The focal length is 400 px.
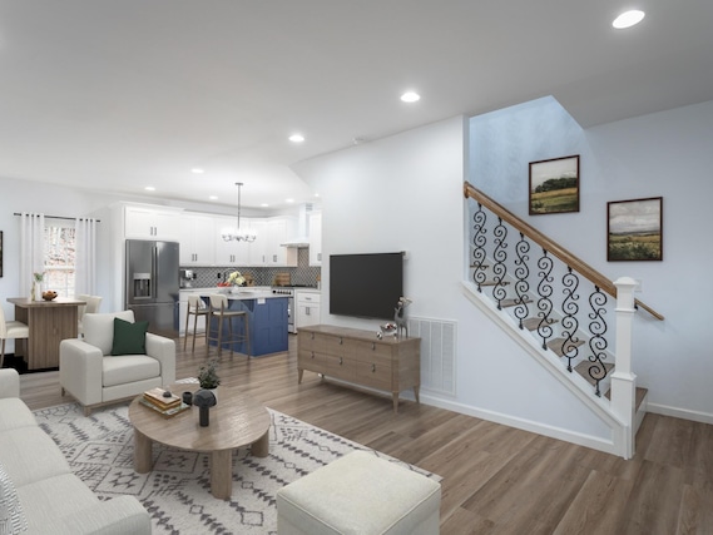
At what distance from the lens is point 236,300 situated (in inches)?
258

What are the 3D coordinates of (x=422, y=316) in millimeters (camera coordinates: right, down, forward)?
(704, 516, 4168)

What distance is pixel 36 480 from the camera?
179cm

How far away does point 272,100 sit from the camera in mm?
3574

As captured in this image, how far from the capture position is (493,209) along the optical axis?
3696 mm

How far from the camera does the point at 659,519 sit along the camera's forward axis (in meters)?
2.18

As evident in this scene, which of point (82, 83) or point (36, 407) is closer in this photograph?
point (82, 83)

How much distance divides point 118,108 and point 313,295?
15.6 ft

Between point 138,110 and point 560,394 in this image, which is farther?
point 138,110

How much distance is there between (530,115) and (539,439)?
3.53 meters

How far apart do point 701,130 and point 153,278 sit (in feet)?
26.2

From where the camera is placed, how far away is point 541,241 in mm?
3457

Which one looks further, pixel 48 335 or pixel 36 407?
pixel 48 335

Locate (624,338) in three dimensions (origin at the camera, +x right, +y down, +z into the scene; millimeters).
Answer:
(2034, 542, 2946)

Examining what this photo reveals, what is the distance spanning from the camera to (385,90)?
3348mm

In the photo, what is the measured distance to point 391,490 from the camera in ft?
5.39

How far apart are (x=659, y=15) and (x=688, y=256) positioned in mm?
2370

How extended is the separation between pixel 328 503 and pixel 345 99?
10.2 ft

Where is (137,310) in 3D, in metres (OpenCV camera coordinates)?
(-3.86, 0.75, 7.13)

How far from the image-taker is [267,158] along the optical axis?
5380 mm

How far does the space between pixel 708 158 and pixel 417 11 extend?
3170 mm

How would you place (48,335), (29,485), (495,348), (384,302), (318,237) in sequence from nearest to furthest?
1. (29,485)
2. (495,348)
3. (384,302)
4. (48,335)
5. (318,237)

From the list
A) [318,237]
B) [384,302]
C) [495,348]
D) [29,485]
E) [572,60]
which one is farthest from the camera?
[318,237]
